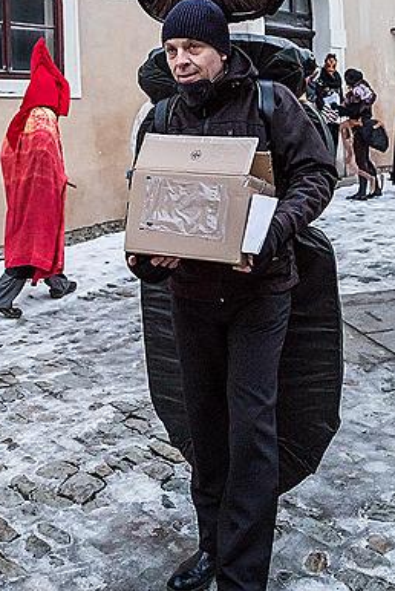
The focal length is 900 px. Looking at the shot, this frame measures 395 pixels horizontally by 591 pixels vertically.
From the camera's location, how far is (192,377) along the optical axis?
2.65m

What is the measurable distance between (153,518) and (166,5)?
6.02 ft

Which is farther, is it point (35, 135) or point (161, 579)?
point (35, 135)

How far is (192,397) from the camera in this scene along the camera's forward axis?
106 inches

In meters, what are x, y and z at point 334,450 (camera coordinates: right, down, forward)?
(0.59, 0.67, 3.92)

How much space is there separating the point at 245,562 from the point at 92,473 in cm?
130

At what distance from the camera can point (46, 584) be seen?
296 centimetres

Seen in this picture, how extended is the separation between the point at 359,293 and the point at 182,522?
12.3 feet

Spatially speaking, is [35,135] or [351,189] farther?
[351,189]

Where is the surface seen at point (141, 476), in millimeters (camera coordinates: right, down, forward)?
(-227, 737, 3717)

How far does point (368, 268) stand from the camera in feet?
25.2

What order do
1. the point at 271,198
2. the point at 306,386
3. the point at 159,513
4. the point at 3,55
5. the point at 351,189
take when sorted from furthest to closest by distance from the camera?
1. the point at 351,189
2. the point at 3,55
3. the point at 159,513
4. the point at 306,386
5. the point at 271,198

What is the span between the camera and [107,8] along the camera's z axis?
9.76m

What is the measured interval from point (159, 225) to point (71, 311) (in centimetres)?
423

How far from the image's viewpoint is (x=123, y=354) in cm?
542

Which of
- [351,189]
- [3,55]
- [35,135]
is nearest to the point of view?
[35,135]

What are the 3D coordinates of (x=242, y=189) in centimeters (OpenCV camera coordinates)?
(11, -26, 221)

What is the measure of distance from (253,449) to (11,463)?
5.51 ft

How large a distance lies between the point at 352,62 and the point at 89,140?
20.4 ft

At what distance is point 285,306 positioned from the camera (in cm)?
258

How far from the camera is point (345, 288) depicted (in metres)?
6.94

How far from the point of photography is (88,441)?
4.10m

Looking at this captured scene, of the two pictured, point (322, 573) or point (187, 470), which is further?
point (187, 470)
